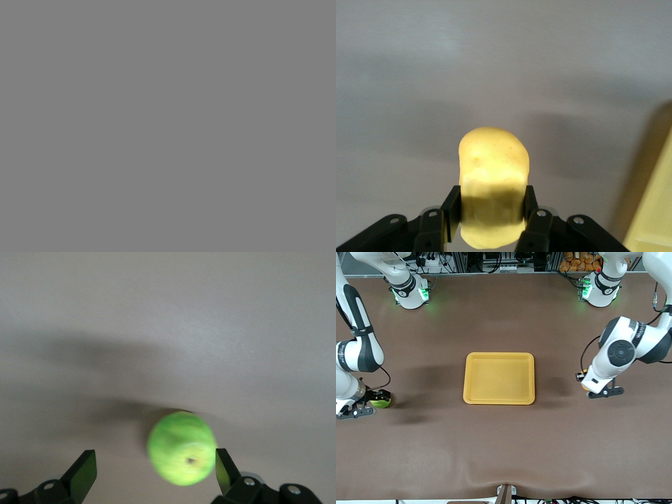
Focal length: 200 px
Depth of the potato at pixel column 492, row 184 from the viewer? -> ~134 millimeters
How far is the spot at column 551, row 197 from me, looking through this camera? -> ~321 millimeters
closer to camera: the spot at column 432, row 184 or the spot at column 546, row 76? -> the spot at column 546, row 76
